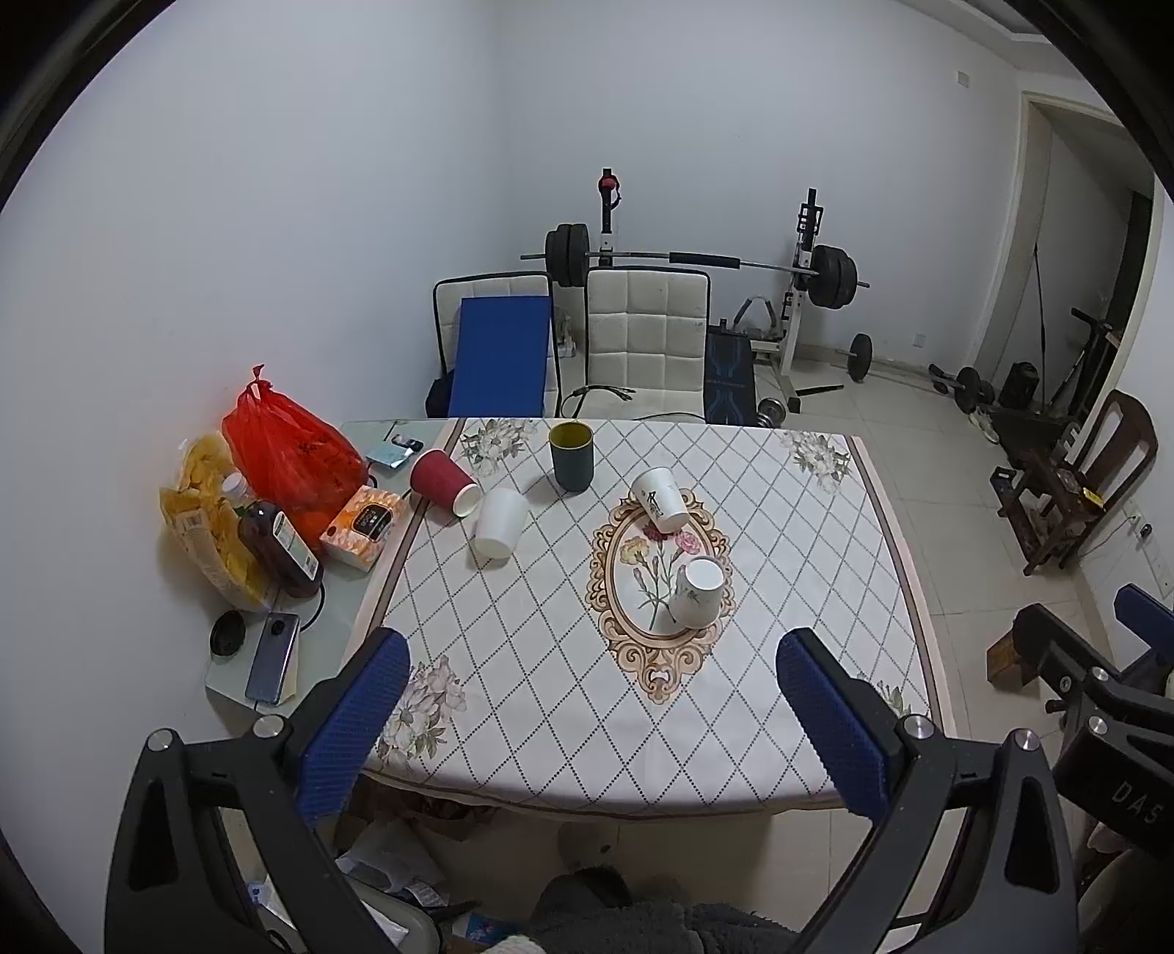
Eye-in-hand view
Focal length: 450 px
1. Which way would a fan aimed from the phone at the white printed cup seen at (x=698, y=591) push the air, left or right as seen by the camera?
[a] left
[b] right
b
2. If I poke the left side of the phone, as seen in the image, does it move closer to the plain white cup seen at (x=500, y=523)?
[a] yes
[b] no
a
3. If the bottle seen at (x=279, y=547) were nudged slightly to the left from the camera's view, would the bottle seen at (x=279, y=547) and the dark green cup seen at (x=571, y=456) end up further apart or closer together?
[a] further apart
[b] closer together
a
